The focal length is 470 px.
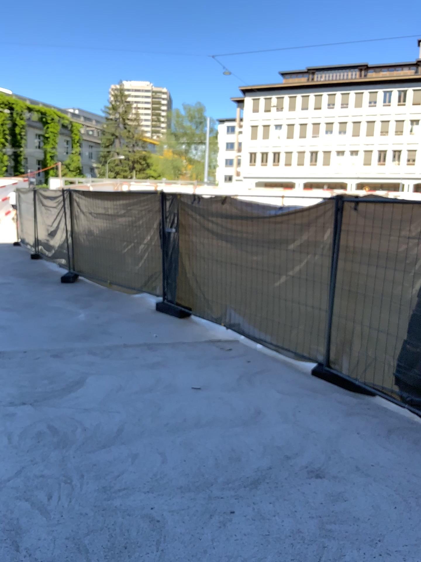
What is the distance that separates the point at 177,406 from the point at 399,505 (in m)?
1.89

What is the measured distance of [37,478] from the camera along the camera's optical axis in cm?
277

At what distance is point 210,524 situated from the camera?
2408mm

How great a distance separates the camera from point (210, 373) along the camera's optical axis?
4.91 meters

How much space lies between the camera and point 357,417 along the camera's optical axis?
3.89m

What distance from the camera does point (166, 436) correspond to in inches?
133

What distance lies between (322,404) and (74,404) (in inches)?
83.7

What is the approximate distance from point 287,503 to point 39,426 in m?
1.90

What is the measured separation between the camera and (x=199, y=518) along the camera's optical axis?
96.8 inches

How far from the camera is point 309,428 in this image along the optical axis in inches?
143

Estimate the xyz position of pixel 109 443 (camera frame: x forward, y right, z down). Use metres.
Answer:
(3.24, -0.70, 1.13)

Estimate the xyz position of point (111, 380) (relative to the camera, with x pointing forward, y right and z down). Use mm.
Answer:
(4574, -964, 971)

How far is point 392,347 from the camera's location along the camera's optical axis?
445 cm

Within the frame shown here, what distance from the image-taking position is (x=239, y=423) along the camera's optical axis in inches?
144

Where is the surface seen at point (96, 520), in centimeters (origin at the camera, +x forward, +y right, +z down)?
(241, -59, 123)
